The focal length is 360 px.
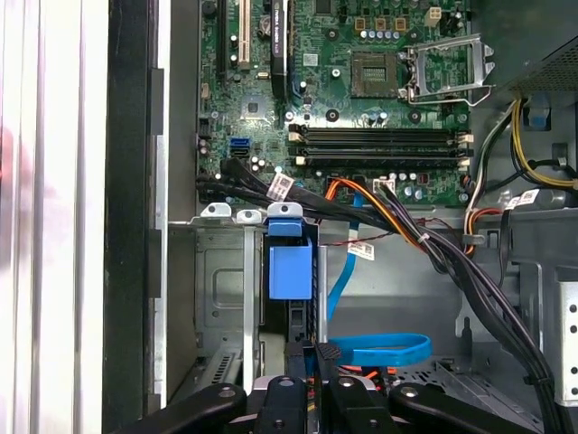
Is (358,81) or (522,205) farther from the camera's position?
(358,81)

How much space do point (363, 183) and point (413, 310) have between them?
0.140 meters

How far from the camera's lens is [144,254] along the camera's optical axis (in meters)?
0.162

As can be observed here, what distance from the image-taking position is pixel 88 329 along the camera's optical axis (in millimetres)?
333

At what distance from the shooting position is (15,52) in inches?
13.51

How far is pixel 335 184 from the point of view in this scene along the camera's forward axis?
28.9 centimetres

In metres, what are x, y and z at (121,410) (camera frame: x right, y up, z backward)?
(-0.075, -0.084, -0.159)

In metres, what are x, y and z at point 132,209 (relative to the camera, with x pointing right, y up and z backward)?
(-0.070, 0.006, -0.162)

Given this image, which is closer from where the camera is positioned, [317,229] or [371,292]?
[317,229]

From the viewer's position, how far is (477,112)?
1.102 ft

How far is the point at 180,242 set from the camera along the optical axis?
27.8cm

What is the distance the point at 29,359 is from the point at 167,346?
25.7 centimetres

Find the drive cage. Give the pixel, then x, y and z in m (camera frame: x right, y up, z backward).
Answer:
(220,298), at (-0.062, -0.071, -0.331)

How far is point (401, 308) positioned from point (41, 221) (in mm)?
352

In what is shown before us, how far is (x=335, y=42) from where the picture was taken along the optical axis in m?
0.328

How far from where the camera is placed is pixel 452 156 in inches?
12.23

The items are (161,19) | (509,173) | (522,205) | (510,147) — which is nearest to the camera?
(161,19)

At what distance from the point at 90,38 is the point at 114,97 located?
24.3 centimetres

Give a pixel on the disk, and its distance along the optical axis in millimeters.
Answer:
[291, 271], 179 millimeters
